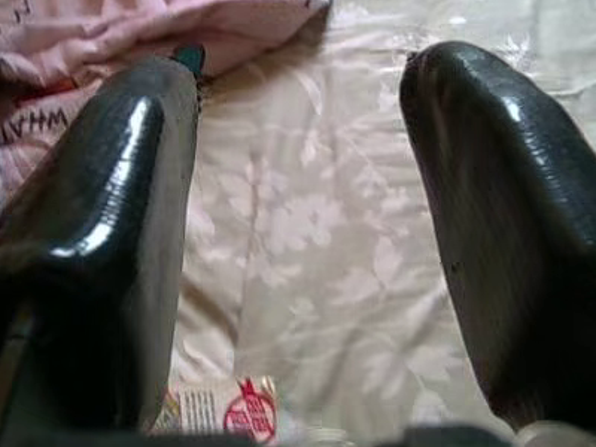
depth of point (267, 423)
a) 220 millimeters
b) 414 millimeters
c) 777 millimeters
b
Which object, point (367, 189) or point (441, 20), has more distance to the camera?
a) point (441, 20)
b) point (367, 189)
a
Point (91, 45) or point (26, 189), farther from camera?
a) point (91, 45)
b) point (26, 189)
a
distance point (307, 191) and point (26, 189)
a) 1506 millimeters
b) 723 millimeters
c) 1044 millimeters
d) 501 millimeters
d
